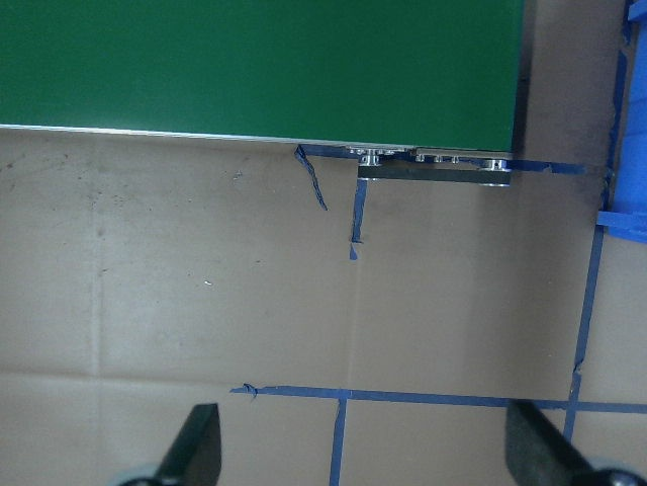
**Question:** What's the camera's distance to the surface at <69, 393>, in centimeters? Digits only.
**Answer:** 46.8

**Question:** So how far is the surface at <435, 29> from the surface at <83, 293>, in centimeters? Digits only.
**Answer:** 39.6

**Question:** How far away does the surface at <83, 293> sit from the point where this was shot, in centimeters? Digits only.
**Answer:** 45.6

**Question:** Please tell me the depth of the surface at <623, 339> as seen from the camera. Give it in centimeters. Digits only.
**Answer:** 47.6

**Question:** Let me know the depth of the surface at <382, 247>. Give it in centimeters. Digits only.
**Answer:** 45.7

